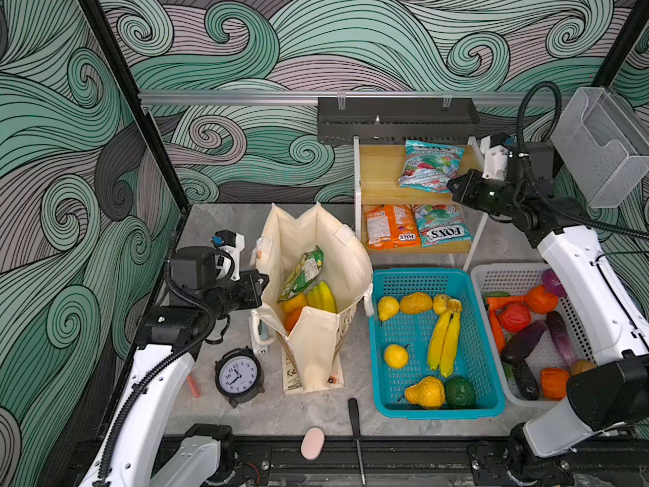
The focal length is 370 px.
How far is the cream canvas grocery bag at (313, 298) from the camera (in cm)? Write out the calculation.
True size ≈ 42.8 cm
Opposite edges: (313, 206), (313, 391)
Size in the image = 391 - 206 = 185 px
Distance = focal length * true size / size in the image = 370 * 42.8 / 185 = 85.6 cm
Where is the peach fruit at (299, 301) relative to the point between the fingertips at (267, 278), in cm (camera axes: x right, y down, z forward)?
4.6, 7.9, 18.0
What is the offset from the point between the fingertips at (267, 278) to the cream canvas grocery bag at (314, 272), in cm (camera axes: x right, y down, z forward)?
8.3, 0.8, 19.6
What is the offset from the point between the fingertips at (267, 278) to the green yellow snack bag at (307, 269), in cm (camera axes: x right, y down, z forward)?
6.6, -0.3, 18.1
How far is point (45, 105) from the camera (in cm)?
69.3
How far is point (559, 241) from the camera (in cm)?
50.5
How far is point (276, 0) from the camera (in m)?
0.812
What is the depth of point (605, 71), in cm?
90.5
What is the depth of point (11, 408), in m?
0.630
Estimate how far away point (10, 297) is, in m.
0.626
